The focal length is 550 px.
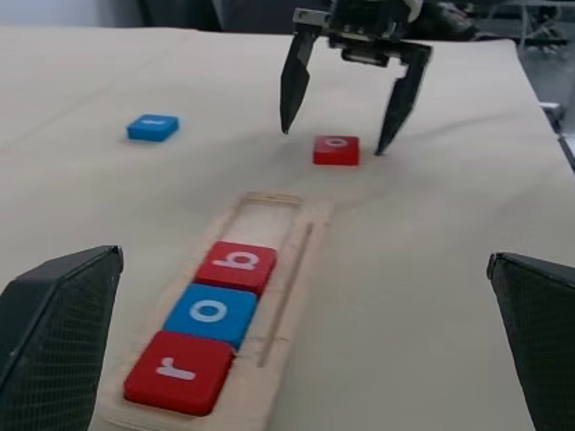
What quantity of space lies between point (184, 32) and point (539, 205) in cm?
60.5

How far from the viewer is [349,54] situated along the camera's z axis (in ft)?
1.280

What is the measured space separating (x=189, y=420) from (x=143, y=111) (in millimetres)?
347

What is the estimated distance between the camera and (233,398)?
0.194 metres

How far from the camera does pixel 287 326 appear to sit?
0.228 m

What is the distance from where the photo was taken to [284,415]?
0.193 meters

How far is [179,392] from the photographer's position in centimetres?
19.0

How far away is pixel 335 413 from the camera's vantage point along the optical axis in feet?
0.634

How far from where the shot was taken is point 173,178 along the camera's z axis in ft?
1.188

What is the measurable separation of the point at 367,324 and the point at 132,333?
0.101 metres

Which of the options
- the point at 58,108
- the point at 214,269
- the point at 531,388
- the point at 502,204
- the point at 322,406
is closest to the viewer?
the point at 531,388

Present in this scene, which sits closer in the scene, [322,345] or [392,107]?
[322,345]

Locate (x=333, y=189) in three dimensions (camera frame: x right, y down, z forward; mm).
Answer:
(29, -16, 349)

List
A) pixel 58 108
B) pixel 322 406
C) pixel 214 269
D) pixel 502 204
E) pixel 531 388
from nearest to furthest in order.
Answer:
1. pixel 531 388
2. pixel 322 406
3. pixel 214 269
4. pixel 502 204
5. pixel 58 108

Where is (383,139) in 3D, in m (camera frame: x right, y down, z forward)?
(0.067, -0.054, 0.392)

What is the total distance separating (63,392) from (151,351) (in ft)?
0.455

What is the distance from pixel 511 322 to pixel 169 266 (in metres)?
0.203

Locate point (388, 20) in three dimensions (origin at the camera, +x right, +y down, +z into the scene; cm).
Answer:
(6.5, -12.6, 35.8)

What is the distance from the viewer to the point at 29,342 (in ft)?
0.208

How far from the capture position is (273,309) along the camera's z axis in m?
0.237

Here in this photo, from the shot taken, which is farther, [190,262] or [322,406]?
[190,262]

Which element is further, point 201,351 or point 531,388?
point 201,351
